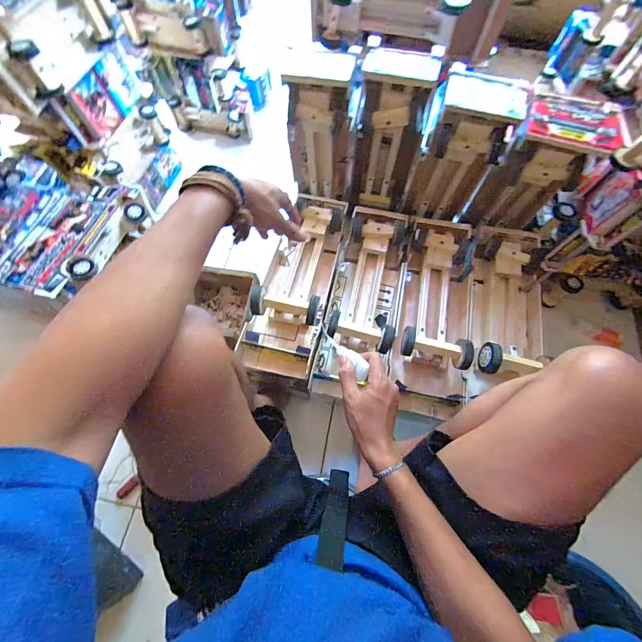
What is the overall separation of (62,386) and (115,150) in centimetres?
86.7

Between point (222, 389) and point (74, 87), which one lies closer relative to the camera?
point (222, 389)

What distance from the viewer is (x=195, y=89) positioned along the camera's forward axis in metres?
0.945

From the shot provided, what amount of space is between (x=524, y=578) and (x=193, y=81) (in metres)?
1.308

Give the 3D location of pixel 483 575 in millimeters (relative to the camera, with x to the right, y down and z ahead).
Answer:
(176, 276, 348)

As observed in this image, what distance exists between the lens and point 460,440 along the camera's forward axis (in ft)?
1.455

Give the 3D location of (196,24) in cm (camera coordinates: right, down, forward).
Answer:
(-33.0, -78.4, 81.5)

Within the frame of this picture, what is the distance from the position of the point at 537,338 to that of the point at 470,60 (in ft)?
2.300

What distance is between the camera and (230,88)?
1067 millimetres

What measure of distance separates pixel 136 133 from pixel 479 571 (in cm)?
115.8

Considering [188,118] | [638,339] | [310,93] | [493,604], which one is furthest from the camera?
[188,118]

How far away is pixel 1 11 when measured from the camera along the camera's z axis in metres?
0.528

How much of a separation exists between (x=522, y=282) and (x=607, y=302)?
30.8 cm

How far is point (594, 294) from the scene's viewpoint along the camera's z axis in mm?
819

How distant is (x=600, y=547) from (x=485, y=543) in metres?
0.745

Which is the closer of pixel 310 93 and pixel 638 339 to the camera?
pixel 310 93

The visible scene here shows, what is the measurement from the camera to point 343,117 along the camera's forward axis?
2.219ft

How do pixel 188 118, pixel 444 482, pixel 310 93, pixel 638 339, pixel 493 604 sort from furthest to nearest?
1. pixel 188 118
2. pixel 638 339
3. pixel 310 93
4. pixel 444 482
5. pixel 493 604

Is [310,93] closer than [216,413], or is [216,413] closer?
[216,413]

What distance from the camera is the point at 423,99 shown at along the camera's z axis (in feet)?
1.955

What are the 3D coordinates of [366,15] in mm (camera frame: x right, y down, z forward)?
(111, -742, 749)

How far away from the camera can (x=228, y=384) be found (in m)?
0.358

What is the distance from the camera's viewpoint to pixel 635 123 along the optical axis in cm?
59.2
